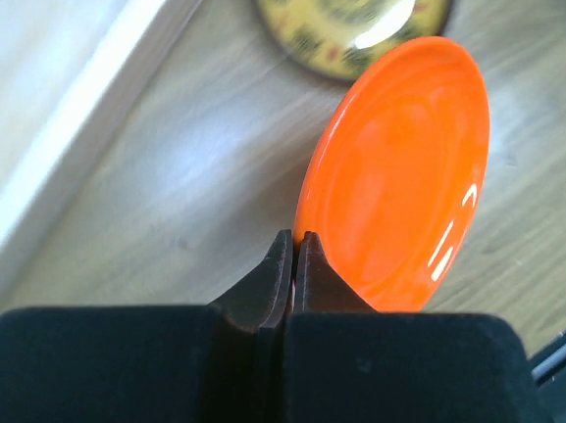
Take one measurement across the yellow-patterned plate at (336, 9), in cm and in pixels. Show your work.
True size ≈ 13.6 cm
Edge pixels: (262, 16), (447, 16)
Size in pixels = 447 - 262 = 185 px
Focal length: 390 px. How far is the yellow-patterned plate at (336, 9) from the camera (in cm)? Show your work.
Depth = focal length * true size / size in pixels = 390 * 13.6 / 185 = 28.7 cm
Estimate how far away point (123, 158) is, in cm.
26.7
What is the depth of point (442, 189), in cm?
21.7
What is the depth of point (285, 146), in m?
0.283
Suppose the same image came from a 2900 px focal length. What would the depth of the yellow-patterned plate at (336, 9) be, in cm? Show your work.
Depth = focal length * true size / size in pixels = 2900 * 13.6 / 185 = 213.2 cm
